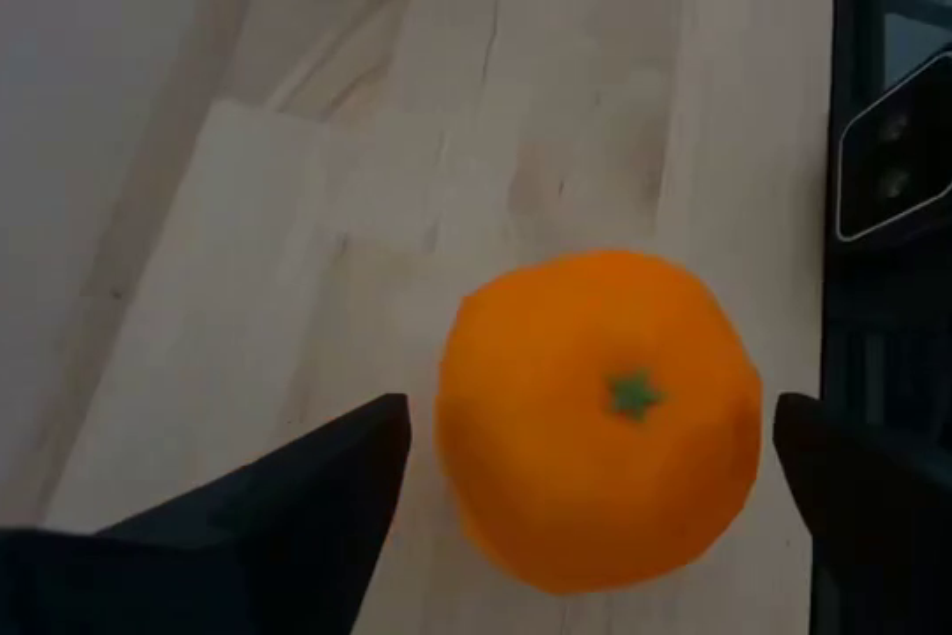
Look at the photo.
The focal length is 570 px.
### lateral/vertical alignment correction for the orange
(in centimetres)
left by 0.1cm and up by 0.2cm

